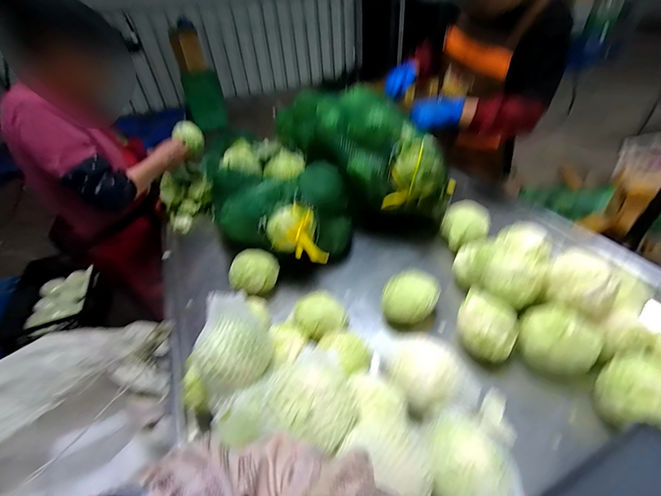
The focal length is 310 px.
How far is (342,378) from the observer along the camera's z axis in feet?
1.58

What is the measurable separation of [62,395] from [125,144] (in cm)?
71.8

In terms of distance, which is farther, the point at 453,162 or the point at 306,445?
the point at 453,162

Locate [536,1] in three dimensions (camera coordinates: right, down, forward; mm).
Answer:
(548, -655, 829)

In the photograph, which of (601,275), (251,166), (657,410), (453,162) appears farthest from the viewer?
(453,162)

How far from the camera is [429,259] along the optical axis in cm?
89.4

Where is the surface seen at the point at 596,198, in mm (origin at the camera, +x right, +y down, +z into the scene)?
(1396, -260, 1639)

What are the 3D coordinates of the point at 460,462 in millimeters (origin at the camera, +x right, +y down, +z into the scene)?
(178, 295, 428)

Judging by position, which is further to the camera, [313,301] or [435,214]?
[435,214]

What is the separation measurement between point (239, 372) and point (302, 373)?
0.358 feet

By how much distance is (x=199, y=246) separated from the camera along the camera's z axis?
3.290 feet

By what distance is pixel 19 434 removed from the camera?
0.52 m

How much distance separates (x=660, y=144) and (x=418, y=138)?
7.341 ft

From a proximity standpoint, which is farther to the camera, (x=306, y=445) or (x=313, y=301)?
(x=313, y=301)

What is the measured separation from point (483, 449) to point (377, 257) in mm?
535

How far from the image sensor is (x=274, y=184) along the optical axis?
802 mm

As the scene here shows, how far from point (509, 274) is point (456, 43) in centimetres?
90.0

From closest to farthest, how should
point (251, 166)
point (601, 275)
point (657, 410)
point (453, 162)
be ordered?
point (657, 410)
point (601, 275)
point (251, 166)
point (453, 162)

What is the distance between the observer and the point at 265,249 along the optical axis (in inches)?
31.31

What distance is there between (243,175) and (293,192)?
0.20 meters

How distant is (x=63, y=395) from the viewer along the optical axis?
571mm

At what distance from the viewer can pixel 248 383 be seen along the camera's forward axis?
1.653 ft

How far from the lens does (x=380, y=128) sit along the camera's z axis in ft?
2.64
